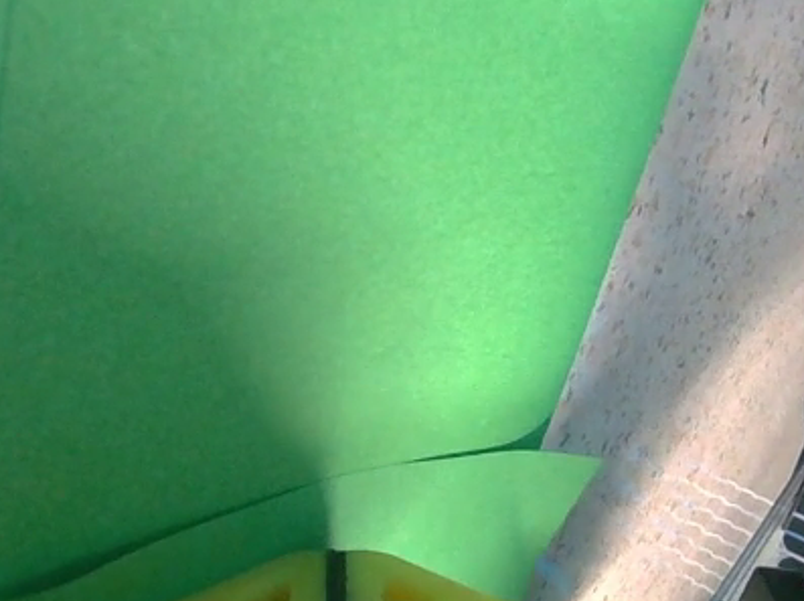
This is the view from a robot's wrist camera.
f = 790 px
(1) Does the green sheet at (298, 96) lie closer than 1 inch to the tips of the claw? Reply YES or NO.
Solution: NO.
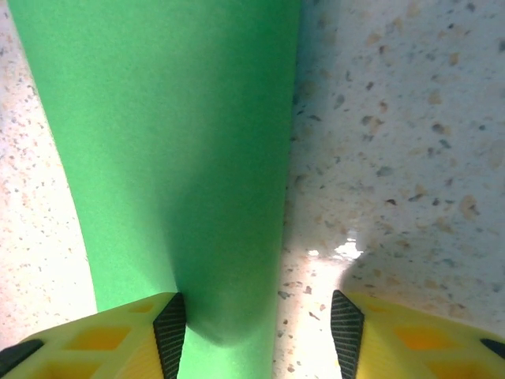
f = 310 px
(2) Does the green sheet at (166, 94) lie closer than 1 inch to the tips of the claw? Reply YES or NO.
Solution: NO.
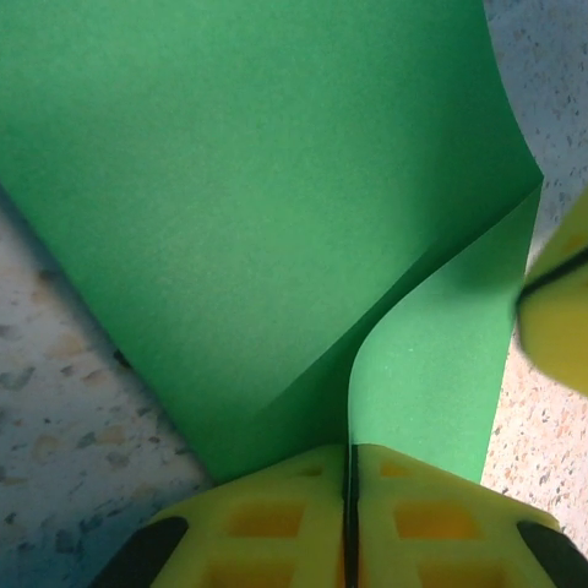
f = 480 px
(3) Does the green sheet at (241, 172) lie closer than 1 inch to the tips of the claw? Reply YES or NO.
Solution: NO.
